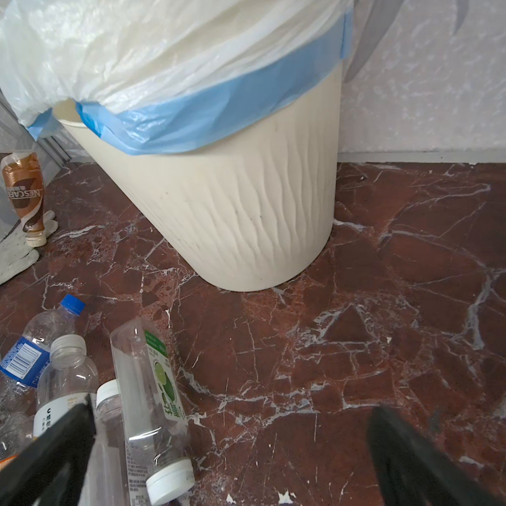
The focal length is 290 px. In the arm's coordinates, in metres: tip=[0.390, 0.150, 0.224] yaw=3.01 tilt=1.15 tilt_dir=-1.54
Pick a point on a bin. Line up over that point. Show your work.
Bin: at (227, 210)
Where the gripper would land: (301, 462)
Gap right in the picture ≈ -0.016 m
Gap up in the picture ≈ 0.153 m
Picture right, in the arm's axes = (cos(yaw), sin(yaw)) = (cos(3.01), sin(3.01)) = (-0.991, 0.131)
Picture up, in the arm's axes = (-sin(yaw), cos(yaw)) = (-0.131, -0.991)
Move = gap right * picture right + gap up * picture up = -0.016 * (-0.991, 0.131) + 0.153 * (-0.131, -0.991) = (-0.004, -0.154) m
Goal = tip + move = (0.390, 0.150) + (-0.004, -0.154) = (0.386, -0.004) m
Length of the move = sqrt((-0.004)^2 + (-0.154)^2) = 0.154 m
Lined up before moving (within 0.02 m)? 0.154 >= 0.02, so no
